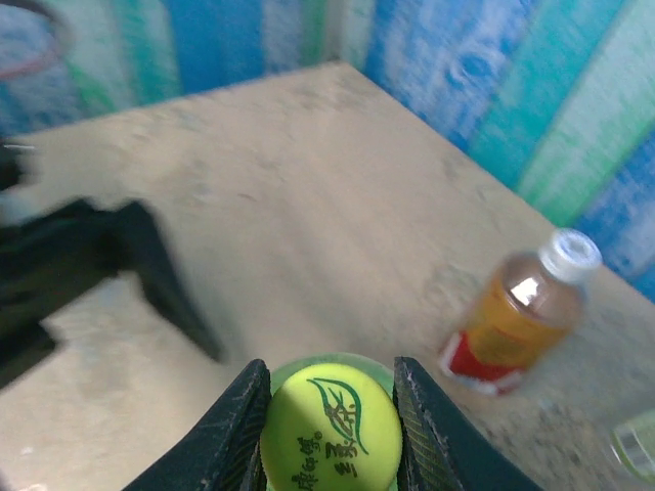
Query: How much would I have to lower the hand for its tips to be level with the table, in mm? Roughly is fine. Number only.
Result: 272
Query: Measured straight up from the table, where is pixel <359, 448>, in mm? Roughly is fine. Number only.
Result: 281
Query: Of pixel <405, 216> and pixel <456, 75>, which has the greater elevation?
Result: pixel <456, 75>
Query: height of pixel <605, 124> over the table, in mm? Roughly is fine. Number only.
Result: 132
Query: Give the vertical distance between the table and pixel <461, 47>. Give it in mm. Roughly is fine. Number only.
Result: 123
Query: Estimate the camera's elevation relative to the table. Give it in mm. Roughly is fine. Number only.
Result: 366
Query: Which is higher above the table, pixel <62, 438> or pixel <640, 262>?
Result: pixel <640, 262>
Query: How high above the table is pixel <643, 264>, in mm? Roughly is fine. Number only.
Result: 20
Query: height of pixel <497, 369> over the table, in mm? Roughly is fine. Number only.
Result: 56
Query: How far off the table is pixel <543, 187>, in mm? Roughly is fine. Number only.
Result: 22
